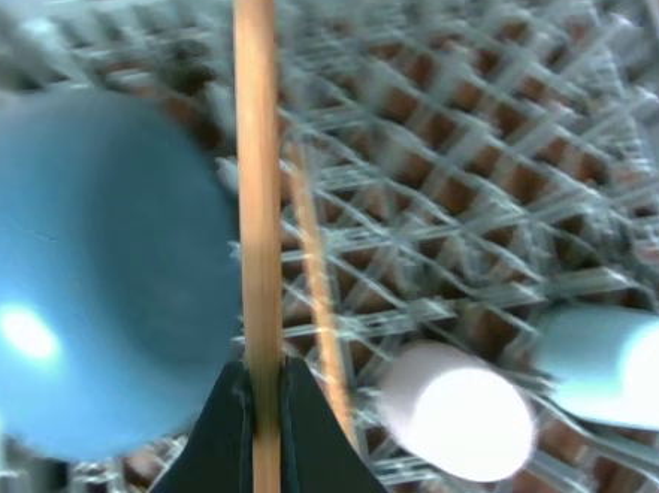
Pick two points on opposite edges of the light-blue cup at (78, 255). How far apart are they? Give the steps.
Physical size ≈ 17.2 cm
Edges: (66, 93), (95, 458)
Size in the image = √((95 - 66)² + (458 - 93)²) = 366 px
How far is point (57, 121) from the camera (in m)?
0.218
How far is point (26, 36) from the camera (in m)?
0.377
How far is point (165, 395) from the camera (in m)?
0.224
